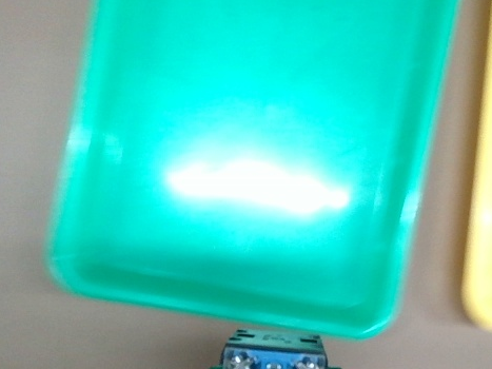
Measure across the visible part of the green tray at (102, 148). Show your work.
Physical size ≈ 25.1 cm
Edges: (75, 103), (424, 173)
Apparent size = √((424 − 75)² + (173 − 103)²) = 356 px
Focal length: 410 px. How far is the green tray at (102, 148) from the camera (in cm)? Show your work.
Depth = focal length × physical size / apparent size = 410 × 25.1 / 356 = 28.9 cm
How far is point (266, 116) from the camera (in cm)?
31.5
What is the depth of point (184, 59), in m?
0.303
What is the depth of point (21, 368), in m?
0.297
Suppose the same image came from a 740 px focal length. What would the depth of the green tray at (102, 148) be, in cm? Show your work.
Depth = focal length × physical size / apparent size = 740 × 25.1 / 356 = 52.2 cm
